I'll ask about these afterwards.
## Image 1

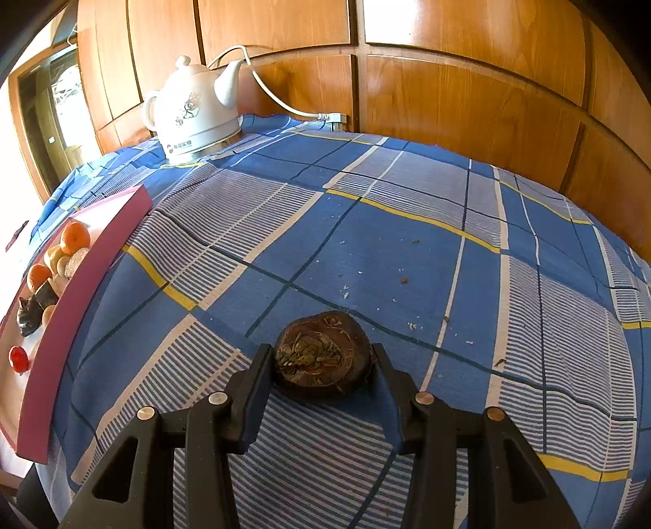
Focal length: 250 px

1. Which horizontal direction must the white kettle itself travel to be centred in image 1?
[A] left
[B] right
[B]
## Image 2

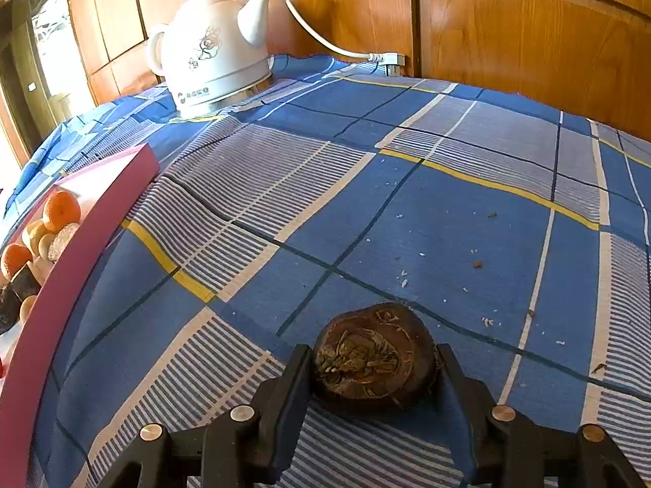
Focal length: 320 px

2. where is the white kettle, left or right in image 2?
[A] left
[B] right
[A]
